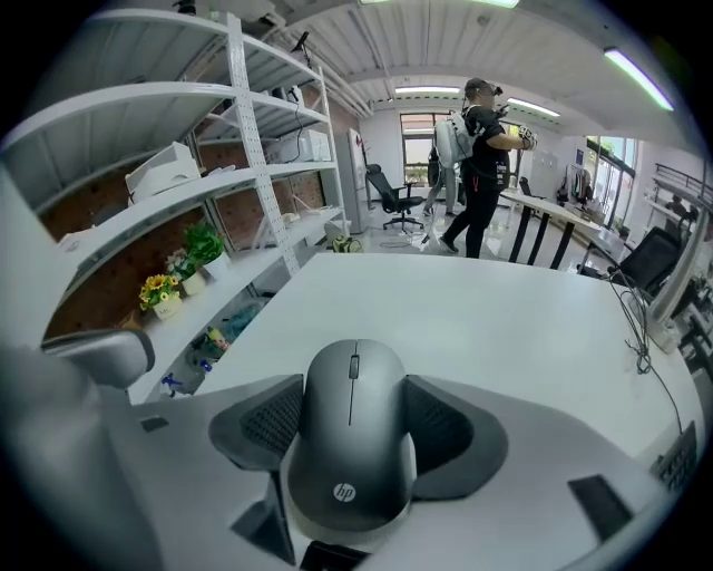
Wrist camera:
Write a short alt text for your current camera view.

A robot gripper with a computer mouse between its fingers in a bright workroom.

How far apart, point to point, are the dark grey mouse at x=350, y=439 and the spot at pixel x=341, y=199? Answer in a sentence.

The dark grey mouse at x=350, y=439 and the spot at pixel x=341, y=199 are 71.7 inches apart.

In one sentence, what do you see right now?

A dark grey HP mouse is between my gripper's fingers over a white table, with shelves holding potted plants on the left and people standing further back in a bright workroom.

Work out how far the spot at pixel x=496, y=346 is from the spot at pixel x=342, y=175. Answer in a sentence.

The straight-line distance between the spot at pixel x=496, y=346 and the spot at pixel x=342, y=175 is 101.6 inches.

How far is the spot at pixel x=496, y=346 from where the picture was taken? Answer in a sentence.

In camera coordinates, the spot at pixel x=496, y=346 has a depth of 5.1 inches.

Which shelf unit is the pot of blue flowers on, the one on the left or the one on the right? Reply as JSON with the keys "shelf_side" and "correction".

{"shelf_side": "left", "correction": "The flowers in the pot are yellow, not blue."}

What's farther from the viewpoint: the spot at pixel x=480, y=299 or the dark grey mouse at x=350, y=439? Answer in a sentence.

Between the spot at pixel x=480, y=299 and the dark grey mouse at x=350, y=439, the greater distance from the camera belongs to the spot at pixel x=480, y=299.

